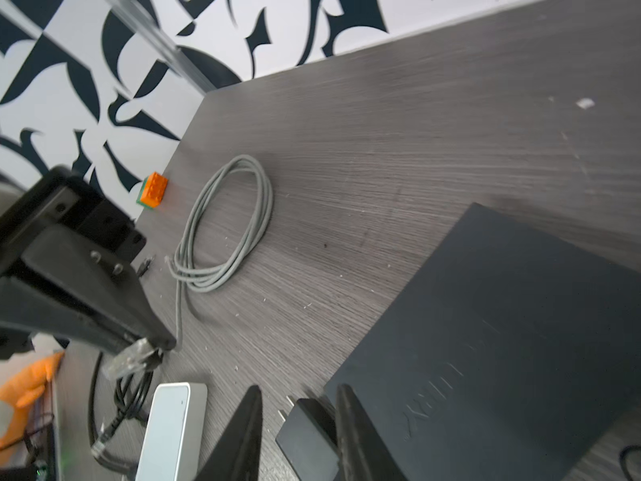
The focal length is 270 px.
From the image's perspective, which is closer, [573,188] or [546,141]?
[573,188]

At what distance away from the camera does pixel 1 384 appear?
53.2cm

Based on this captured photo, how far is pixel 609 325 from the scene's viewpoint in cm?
13.5

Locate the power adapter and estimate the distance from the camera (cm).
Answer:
(308, 433), 18.4 cm

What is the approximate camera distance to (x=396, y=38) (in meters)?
0.36

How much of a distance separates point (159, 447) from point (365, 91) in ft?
1.43

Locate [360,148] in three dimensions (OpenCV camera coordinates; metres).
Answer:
(0.043, -0.095, 0.303)

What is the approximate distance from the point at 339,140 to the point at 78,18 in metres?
0.65

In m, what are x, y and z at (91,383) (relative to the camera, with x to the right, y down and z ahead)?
(-0.392, 0.230, 0.427)

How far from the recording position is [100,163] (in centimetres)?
60.3

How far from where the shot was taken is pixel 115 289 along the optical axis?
134 mm

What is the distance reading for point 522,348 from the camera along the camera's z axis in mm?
146

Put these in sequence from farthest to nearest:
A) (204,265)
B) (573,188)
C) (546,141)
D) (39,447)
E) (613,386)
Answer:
(39,447), (204,265), (546,141), (573,188), (613,386)

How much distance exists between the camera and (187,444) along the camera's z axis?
0.25 meters

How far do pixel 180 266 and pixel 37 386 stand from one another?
1.621 feet

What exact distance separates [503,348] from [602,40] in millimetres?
226

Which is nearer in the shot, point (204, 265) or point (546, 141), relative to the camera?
point (546, 141)

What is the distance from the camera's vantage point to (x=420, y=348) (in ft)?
0.56
